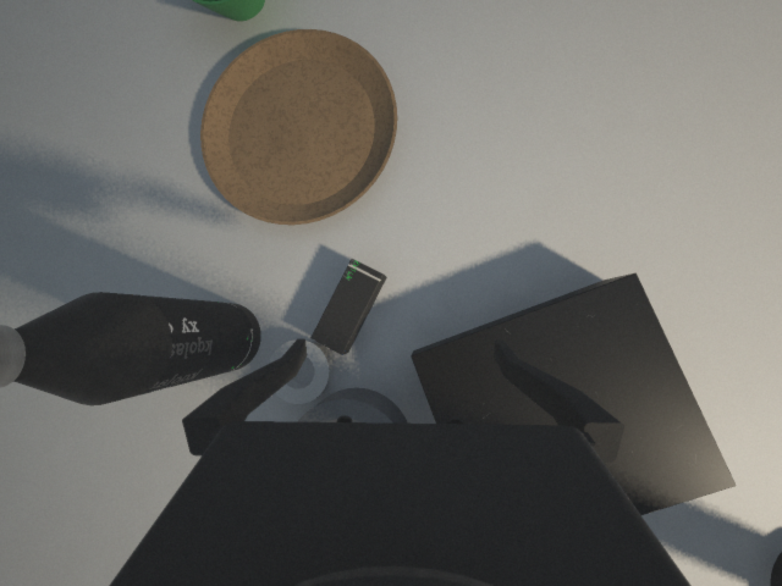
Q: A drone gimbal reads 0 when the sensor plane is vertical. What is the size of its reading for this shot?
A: roughly 82°
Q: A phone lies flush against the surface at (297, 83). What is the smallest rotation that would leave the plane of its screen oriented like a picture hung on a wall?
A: roughly 90°
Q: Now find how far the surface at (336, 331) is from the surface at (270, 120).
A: roughly 24 centimeters
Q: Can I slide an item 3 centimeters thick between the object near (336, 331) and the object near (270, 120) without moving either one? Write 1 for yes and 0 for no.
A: 1
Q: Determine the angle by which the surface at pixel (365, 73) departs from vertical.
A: roughly 63°
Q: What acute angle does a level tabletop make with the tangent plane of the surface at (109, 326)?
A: roughly 61°
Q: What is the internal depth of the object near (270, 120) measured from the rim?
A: roughly 1 centimeter
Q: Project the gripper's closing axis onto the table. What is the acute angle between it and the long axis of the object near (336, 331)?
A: roughly 63°
